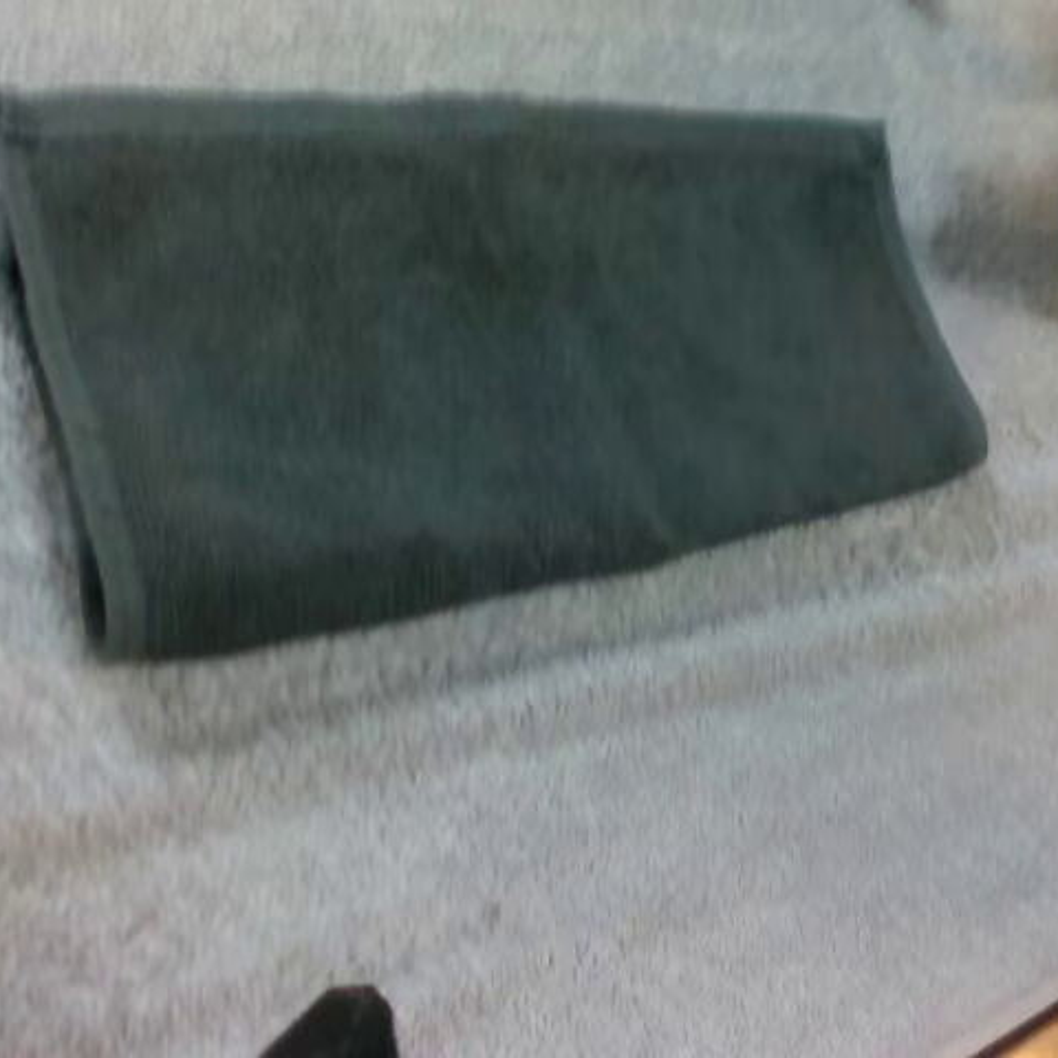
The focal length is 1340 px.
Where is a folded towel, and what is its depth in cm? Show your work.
Position in the image: (488, 355)
Edges: (448, 95), (544, 582)
Span in pixels = sqrt((544 - 448)^2 + (582 - 95)^2) = 496 px
True span: about 14.3 cm
Distance from the camera = focal length * true span / span in pixels = 1340 * 14.3 / 496 = 38.6 cm
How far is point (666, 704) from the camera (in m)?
0.386
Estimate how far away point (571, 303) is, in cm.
39.2
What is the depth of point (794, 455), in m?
0.420
